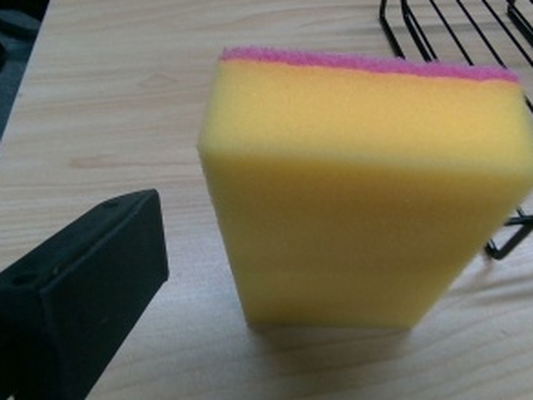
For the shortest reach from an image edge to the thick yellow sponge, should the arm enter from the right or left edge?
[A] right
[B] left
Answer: A
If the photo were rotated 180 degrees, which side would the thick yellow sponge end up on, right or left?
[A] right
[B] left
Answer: B
